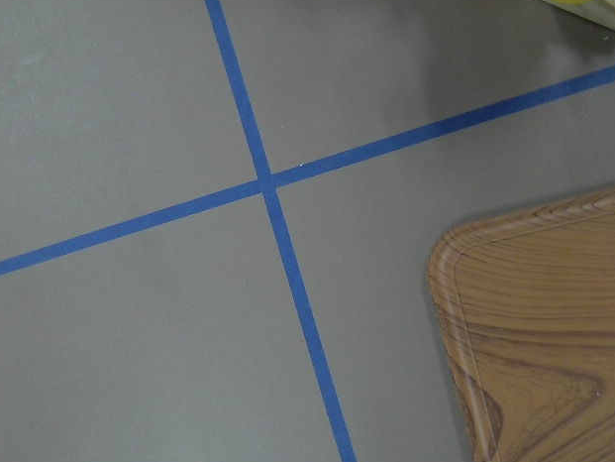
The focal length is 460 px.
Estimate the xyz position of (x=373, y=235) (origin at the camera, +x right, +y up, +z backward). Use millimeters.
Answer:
(45, -3, -313)

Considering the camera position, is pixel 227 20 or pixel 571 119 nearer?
pixel 571 119

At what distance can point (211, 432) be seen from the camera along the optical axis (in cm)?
32.4

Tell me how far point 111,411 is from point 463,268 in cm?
26.7

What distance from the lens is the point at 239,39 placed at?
0.322 m

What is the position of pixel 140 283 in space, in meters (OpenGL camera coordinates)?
(-0.120, -0.037, -0.330)

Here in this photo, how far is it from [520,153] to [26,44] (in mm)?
361

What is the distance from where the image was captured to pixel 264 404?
320 millimetres

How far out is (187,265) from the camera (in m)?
0.326

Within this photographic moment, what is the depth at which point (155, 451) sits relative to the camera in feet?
1.077

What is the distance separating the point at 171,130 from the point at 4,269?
164 mm

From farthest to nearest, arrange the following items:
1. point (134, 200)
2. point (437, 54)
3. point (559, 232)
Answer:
1. point (134, 200)
2. point (437, 54)
3. point (559, 232)

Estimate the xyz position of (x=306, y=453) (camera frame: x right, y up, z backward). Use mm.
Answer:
(-1, -154, -317)

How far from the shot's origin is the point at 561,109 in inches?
11.81

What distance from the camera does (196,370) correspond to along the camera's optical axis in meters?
0.325

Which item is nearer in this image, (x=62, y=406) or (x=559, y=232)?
(x=559, y=232)

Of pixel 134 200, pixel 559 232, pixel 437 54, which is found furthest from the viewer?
pixel 134 200

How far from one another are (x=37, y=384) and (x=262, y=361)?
6.76 inches

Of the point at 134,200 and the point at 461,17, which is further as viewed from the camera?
the point at 134,200

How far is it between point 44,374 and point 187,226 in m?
0.155

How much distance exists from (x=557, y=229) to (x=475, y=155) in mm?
69

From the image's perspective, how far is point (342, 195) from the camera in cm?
31.5

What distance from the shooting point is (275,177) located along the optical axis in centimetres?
32.0
